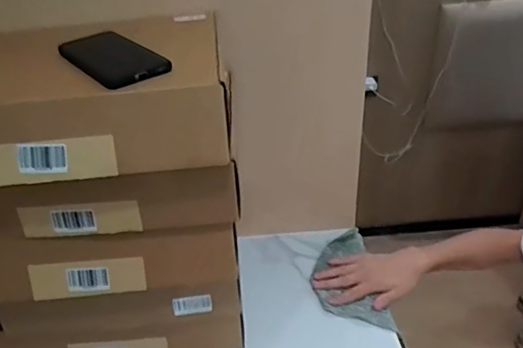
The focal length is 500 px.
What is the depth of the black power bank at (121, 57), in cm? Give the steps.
Edges: (58, 46), (172, 67)
Actual size ~ 13.6 cm
Apparent size = sqrt((172 - 58)**2 + (67 - 46)**2) = 116 px
Distance = focal length * actual size / apparent size = 500 * 13.6 / 116 = 58.6 cm
